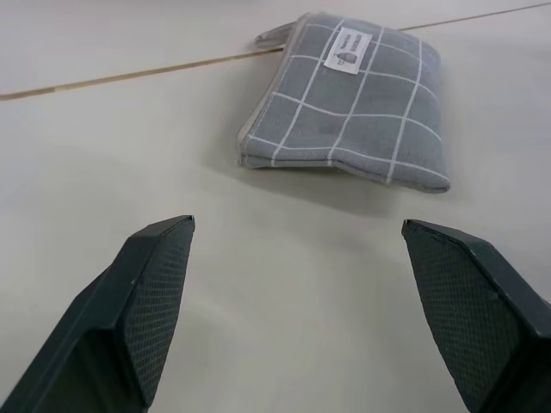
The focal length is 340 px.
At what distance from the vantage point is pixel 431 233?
0.086m

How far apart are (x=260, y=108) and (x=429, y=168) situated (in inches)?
4.37

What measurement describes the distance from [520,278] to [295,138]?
0.156 metres

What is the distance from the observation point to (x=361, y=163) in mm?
192

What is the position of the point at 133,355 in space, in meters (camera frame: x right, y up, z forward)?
(-0.025, -0.027, 0.060)

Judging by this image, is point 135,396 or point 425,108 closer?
point 135,396

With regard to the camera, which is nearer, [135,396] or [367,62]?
[135,396]

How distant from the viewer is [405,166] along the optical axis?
19.2cm

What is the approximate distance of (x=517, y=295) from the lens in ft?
0.198

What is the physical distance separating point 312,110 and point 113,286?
0.183 metres

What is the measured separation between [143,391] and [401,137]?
18.9cm

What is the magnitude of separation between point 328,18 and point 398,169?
5.98 inches

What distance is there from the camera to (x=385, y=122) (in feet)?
0.693

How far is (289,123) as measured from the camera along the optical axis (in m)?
0.212

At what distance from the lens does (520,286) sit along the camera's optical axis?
62mm

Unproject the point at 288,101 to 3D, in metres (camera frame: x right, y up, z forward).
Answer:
(0.010, 0.070, 0.222)

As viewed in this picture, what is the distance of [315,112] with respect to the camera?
0.218 meters

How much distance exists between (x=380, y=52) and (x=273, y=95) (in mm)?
94

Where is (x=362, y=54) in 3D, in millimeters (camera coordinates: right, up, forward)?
(66, 113, 247)

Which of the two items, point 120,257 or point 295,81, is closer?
point 120,257

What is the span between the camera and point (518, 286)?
62 millimetres
